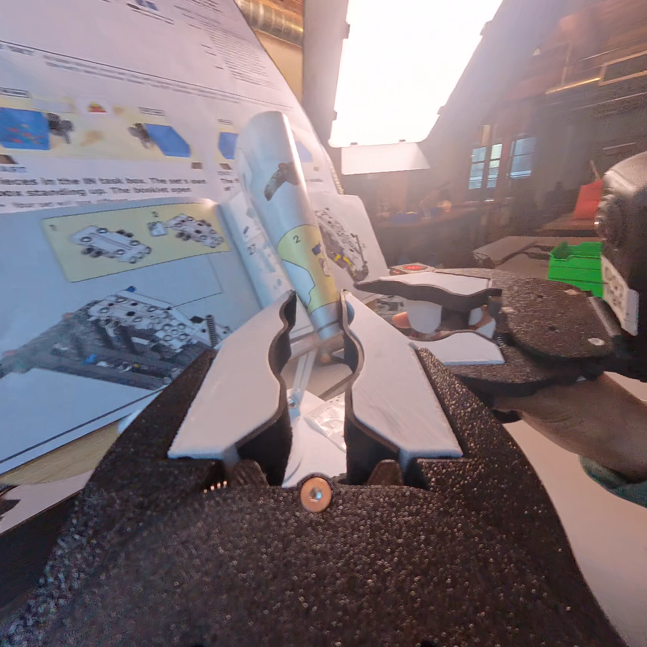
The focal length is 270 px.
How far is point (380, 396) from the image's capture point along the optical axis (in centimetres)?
7.8

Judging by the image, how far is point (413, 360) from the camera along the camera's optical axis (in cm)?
9.0

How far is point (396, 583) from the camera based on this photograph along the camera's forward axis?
0.137ft

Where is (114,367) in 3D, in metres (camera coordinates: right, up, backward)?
(-0.122, -0.026, -0.159)

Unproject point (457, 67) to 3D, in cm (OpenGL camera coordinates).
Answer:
(21.2, 40.6, -43.0)

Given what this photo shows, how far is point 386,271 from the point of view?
0.343m

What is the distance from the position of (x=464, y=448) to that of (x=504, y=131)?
6.040 meters

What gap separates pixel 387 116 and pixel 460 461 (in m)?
0.604

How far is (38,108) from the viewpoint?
0.165m

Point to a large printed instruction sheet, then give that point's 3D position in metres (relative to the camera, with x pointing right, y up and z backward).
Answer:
(105,87), at (-0.153, 0.165, -0.190)

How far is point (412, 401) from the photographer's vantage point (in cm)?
7.6

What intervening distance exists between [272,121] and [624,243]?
0.558 ft

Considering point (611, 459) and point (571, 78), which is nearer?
point (611, 459)

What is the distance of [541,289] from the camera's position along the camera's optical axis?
0.184 m

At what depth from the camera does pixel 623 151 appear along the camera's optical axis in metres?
3.698

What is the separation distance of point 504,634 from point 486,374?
0.422ft

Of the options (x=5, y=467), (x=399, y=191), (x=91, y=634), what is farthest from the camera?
(x=399, y=191)

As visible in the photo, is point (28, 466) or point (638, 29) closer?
point (28, 466)
